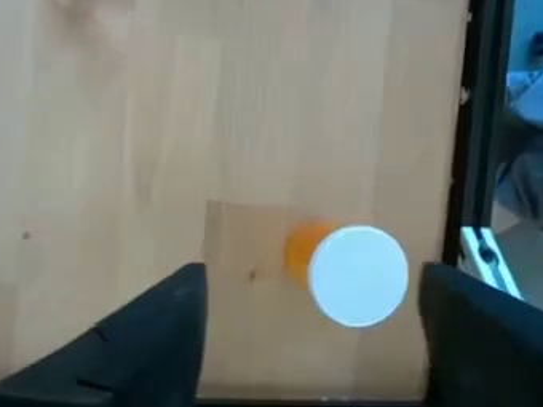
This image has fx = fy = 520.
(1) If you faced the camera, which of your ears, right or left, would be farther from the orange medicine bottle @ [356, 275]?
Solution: right
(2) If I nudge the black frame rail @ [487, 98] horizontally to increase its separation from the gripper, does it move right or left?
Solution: right
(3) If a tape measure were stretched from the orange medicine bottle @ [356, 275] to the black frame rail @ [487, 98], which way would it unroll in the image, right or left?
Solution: right
